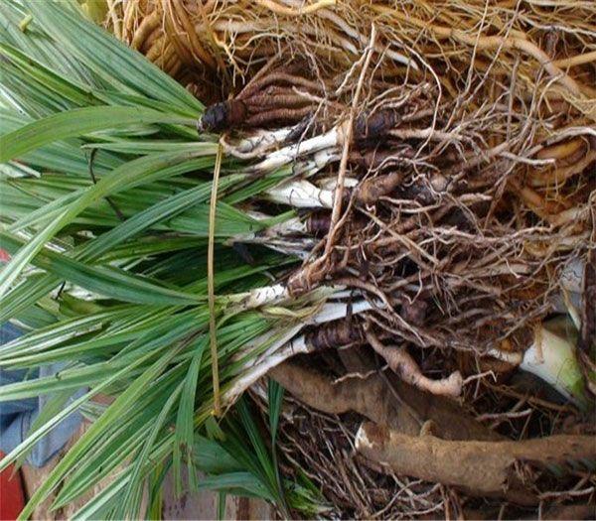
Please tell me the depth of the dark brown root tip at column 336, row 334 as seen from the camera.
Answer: ~74.5 centimeters.
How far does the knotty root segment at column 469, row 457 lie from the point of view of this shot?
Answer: ~70.7 centimeters.
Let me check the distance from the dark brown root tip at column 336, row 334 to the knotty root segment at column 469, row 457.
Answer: ~12.1 centimeters.
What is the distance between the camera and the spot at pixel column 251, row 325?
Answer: ~74.7 centimeters.
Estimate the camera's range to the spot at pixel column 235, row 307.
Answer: ~74.4 centimeters.
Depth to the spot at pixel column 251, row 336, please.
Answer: ~75.2 centimeters.
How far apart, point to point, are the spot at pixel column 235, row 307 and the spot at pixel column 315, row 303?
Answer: ~5.4 centimeters.
